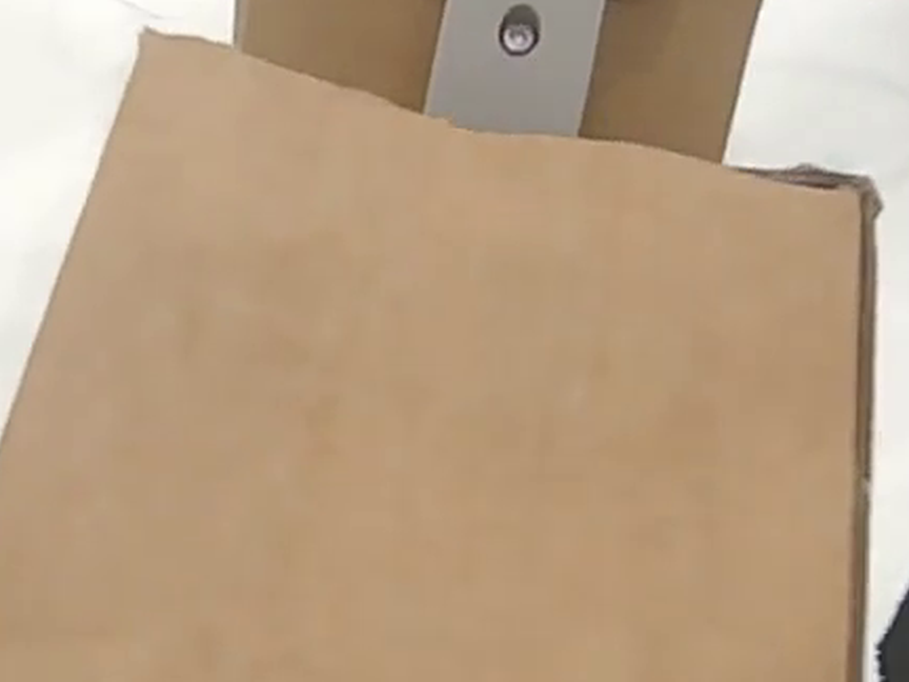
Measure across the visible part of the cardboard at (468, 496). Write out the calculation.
Physical size ≈ 8.7 cm
Edge pixels: (16, 406), (862, 575)
Apparent size = √((862 − 16)² + (575 − 406)²) = 863 px
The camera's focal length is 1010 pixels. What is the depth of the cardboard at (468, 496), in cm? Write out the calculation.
Distance from the camera = focal length × physical size / apparent size = 1010 × 8.7 / 863 = 10.2 cm
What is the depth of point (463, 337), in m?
0.111
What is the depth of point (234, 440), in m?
0.103
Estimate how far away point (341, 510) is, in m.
0.100
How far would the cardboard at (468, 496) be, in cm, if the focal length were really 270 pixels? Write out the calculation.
Distance from the camera = focal length × physical size / apparent size = 270 × 8.7 / 863 = 2.7 cm
